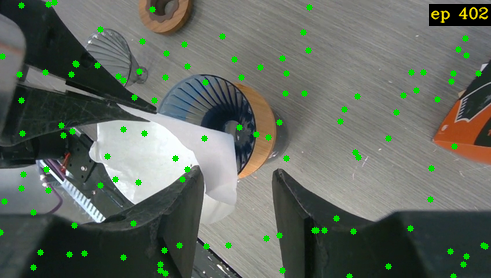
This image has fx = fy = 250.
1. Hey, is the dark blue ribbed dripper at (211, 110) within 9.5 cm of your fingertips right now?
no
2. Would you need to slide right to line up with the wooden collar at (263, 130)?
yes
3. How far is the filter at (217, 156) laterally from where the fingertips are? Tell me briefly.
About 1.4 cm to the left.
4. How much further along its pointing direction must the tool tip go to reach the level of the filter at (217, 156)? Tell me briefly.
Still 2.2 cm.
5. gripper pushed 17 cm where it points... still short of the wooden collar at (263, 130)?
no
